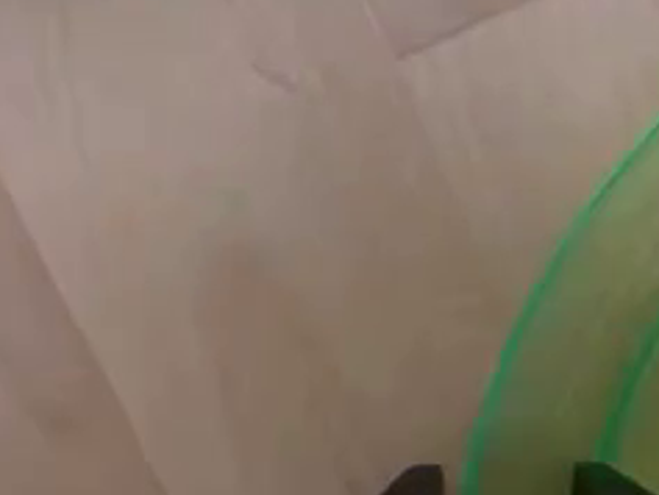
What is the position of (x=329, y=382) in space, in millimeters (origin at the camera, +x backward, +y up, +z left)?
(-104, -16, 0)

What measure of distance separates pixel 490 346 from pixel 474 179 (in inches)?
0.74

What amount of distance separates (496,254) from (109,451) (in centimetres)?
5.3

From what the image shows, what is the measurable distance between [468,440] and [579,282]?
0.02 m

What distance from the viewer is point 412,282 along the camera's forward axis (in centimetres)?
10.1

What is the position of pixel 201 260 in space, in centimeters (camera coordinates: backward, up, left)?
(-10.7, -0.2, 1.5)

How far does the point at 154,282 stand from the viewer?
108 millimetres

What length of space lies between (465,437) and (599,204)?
3.0 centimetres

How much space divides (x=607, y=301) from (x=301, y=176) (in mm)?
37

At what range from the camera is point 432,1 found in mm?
100

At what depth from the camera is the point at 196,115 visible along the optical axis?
0.351 ft

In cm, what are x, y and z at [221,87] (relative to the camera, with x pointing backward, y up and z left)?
(-10.7, 1.8, 1.2)

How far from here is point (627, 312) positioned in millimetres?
97

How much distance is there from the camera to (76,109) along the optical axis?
0.360ft

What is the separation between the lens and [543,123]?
0.10 meters

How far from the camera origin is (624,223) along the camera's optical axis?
96 mm

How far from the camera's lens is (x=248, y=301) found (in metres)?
0.10
